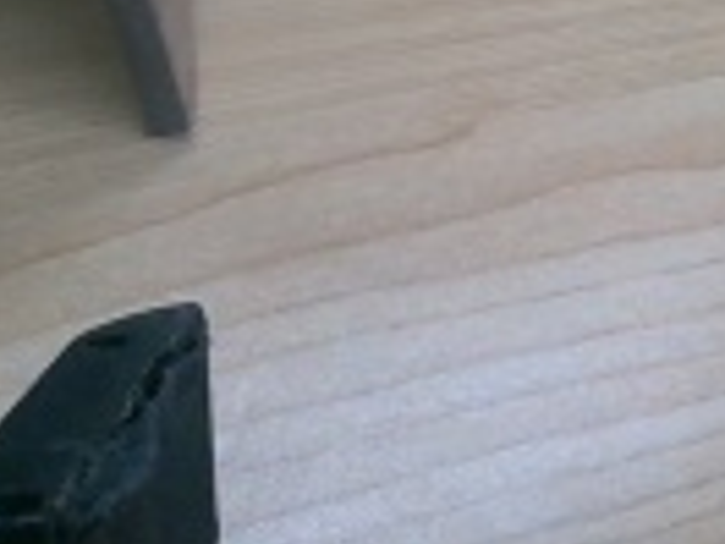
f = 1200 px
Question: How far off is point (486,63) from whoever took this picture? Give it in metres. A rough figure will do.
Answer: I'd say 0.21 metres.

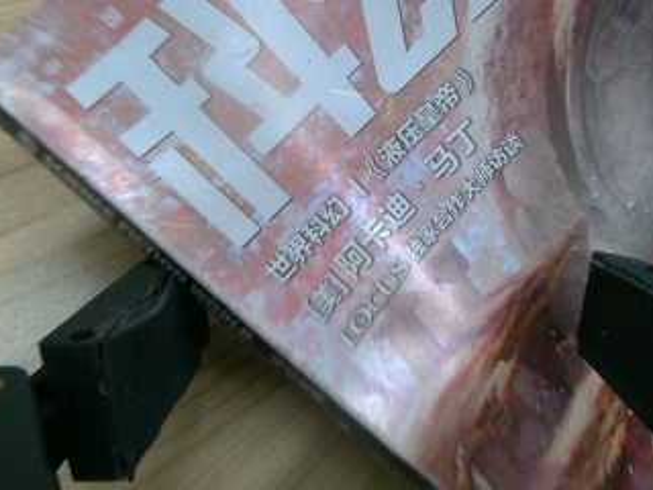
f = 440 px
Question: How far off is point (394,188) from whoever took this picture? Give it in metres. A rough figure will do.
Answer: I'd say 0.08 metres.

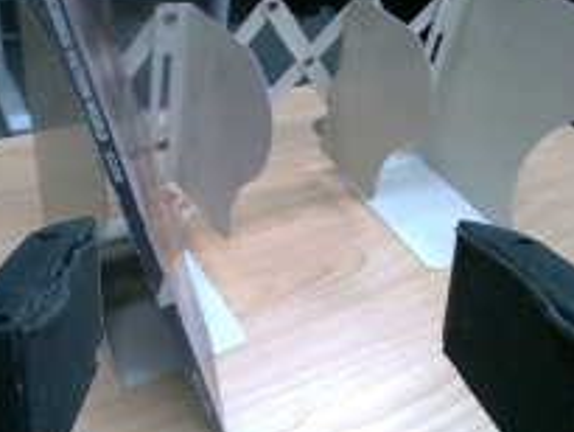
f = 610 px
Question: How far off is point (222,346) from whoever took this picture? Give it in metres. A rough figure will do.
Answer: I'd say 0.36 metres.

